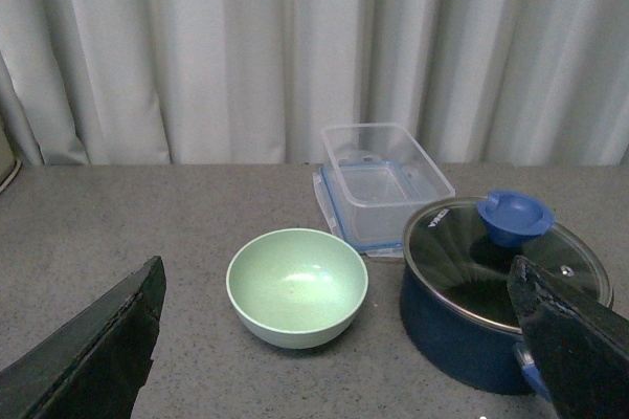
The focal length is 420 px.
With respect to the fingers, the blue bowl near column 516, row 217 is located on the right.
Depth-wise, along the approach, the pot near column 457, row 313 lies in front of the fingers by 14.5 cm.
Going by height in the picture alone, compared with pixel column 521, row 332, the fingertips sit higher.
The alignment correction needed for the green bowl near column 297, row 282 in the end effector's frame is 0.5 cm left and 25.6 cm down.
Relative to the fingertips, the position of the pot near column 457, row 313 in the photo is lower.
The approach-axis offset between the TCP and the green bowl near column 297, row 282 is 25.3 cm.
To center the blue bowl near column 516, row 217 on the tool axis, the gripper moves 17.4 cm right and 13.2 cm down.
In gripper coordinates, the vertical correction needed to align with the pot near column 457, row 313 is 18.2 cm down.
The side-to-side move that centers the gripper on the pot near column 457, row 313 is 11.6 cm right.
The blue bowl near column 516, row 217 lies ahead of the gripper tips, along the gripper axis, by 20.1 cm.
